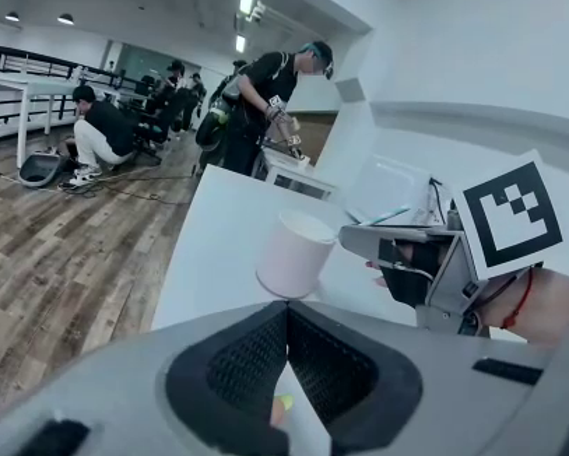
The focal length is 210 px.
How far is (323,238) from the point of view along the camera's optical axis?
25.5 cm

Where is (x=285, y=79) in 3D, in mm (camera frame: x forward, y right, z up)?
(1244, 11, 1026)

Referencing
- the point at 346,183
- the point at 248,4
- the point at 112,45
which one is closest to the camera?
the point at 346,183

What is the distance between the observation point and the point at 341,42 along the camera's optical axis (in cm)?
224.3

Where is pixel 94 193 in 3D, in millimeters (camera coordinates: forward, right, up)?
(1362, -1550, 234)

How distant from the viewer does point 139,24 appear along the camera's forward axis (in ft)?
9.471

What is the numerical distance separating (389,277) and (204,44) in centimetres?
581.3

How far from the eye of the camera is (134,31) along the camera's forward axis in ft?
9.693

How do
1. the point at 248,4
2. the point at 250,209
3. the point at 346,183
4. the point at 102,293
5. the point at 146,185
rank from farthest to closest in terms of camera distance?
1. the point at 248,4
2. the point at 146,185
3. the point at 346,183
4. the point at 102,293
5. the point at 250,209

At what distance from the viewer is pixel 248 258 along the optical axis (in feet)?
1.017

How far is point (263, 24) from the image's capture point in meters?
2.761

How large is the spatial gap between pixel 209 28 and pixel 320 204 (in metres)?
5.509

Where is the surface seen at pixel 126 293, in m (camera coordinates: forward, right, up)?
(0.897, -0.773, -0.342)

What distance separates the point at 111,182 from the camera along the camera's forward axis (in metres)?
1.614

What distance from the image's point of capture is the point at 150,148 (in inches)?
100.51

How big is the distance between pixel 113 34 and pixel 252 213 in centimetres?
619.8

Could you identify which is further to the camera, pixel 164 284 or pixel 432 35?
pixel 432 35

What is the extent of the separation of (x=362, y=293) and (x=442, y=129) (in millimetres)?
1255

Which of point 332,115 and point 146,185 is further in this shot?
point 332,115

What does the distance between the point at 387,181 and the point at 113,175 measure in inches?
92.55

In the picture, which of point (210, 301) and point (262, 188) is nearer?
point (210, 301)

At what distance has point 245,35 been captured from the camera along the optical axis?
11.494 feet

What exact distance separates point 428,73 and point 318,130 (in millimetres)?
1789
